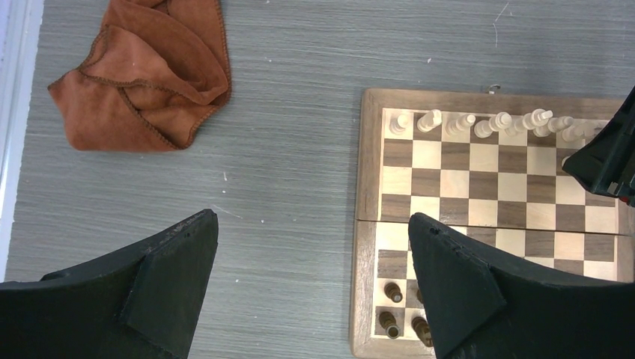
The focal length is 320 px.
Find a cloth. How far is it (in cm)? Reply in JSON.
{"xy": [148, 85], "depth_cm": 30.6}
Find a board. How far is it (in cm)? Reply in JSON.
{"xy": [488, 183], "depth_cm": 34.1}
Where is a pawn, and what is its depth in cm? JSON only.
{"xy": [430, 120], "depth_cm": 31.5}
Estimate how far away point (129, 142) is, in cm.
34.9
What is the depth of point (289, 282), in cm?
36.4
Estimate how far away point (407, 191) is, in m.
0.342
